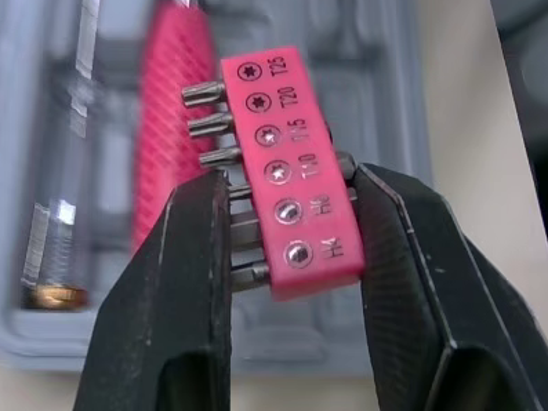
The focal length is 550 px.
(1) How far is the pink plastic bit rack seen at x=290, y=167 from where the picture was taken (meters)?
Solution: about 0.096 meters
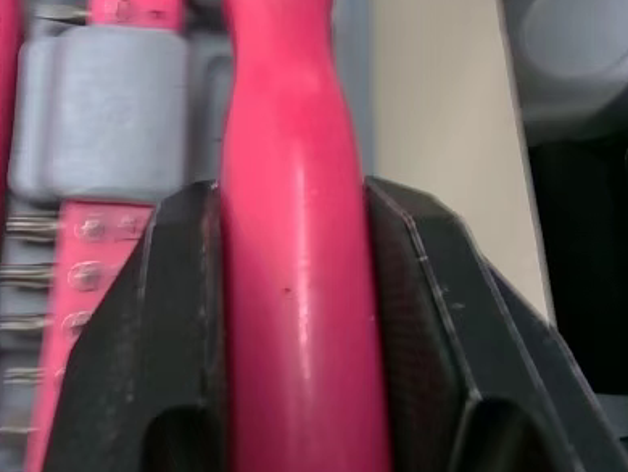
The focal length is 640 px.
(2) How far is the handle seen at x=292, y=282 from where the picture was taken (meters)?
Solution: about 0.076 meters
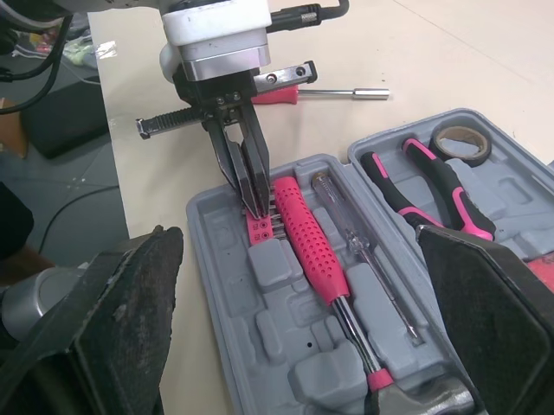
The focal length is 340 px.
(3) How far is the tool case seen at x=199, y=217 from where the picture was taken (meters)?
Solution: about 0.240 meters
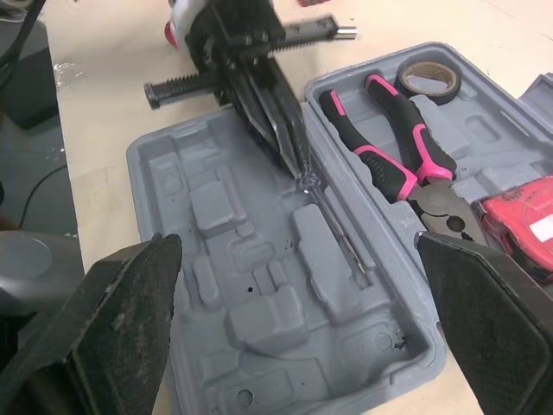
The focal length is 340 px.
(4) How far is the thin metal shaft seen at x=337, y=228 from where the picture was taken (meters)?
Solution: about 0.183 meters
